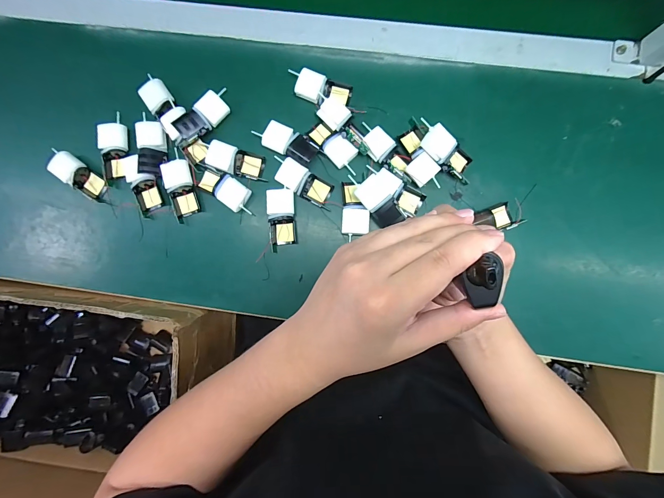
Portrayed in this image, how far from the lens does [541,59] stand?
0.437 metres

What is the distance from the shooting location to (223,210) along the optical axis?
44.4cm

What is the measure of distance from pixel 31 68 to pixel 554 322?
2.788 ft

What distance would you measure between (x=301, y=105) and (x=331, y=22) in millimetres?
141

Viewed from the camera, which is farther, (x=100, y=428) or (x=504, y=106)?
(x=100, y=428)

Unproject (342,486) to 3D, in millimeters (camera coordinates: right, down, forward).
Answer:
(8, 169, 221)

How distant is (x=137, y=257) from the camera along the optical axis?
1.458ft

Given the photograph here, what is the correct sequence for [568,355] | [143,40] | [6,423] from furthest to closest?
1. [6,423]
2. [143,40]
3. [568,355]

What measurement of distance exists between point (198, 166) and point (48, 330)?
1.703 feet

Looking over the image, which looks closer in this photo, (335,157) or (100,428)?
(335,157)

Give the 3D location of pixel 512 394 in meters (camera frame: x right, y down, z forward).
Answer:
(0.180, 0.145, 0.310)

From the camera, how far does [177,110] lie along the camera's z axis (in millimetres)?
436

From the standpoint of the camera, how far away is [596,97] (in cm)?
43.0

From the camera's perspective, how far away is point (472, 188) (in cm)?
43.8

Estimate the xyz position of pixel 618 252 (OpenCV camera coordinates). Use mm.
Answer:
(386, 5, 421)

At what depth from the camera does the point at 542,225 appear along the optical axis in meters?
0.427

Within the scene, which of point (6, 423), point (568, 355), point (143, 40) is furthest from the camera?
point (6, 423)

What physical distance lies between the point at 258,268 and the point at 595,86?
53.2 cm

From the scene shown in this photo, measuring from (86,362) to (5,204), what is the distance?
0.359m

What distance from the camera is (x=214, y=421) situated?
9.85 inches

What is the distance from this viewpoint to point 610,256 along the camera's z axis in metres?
0.420

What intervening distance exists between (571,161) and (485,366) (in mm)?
326
